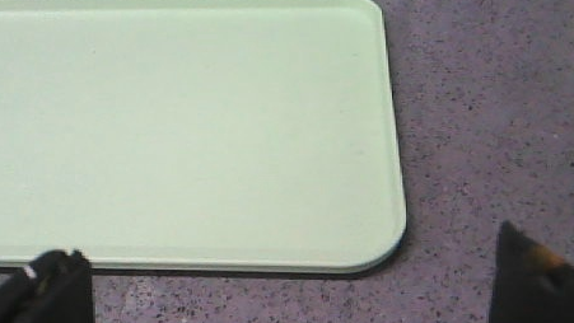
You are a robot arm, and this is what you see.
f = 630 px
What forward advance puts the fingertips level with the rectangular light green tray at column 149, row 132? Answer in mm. 263 millimetres
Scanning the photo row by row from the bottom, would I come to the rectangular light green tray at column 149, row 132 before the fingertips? No
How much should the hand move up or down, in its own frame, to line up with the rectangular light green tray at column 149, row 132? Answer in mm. Down by 74 millimetres
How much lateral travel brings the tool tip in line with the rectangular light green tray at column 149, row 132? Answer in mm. Left by 83 millimetres
